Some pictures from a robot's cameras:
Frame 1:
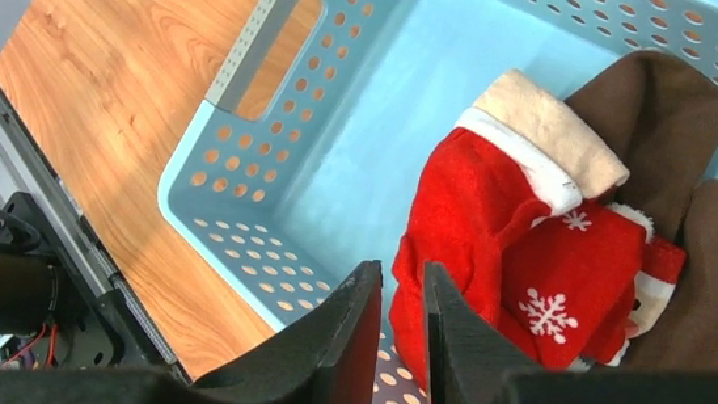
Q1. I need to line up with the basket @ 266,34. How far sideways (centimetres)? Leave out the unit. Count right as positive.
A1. -7.8

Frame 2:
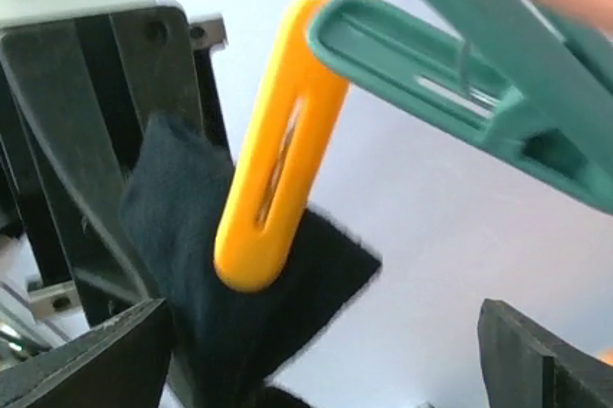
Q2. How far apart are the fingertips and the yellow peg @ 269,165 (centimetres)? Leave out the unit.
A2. 4.8

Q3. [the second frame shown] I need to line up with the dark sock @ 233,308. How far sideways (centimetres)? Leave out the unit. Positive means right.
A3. -1.8

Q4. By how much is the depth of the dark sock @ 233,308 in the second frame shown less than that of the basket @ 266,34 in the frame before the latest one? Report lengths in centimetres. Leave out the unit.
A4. 16.7

